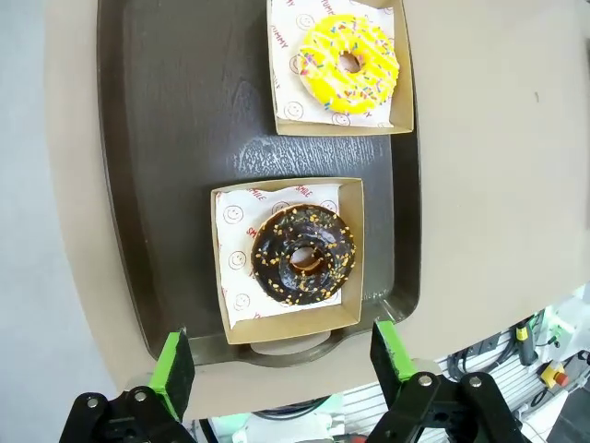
> Between the boxes seen at <355, 277> and the spot at pixel <408, 349>, how far is it?
The distance is about 164 mm.
> What's the as-the-crow-flies distance from the spot at pixel <557, 138> to the spot at pixel <566, 273>?
Just about 256 mm.
> Need the farther of the spot at pixel <408, 349> and the boxes seen at <355, 277> from the camera.
The spot at pixel <408, 349> is more distant.
> Measure the spot at pixel <332, 429> to the spot at pixel <136, 214>, straight line.
Close to 525 mm.
> What depth does the camera see the spot at pixel <566, 273> at?
Roughly 468 mm from the viewpoint.
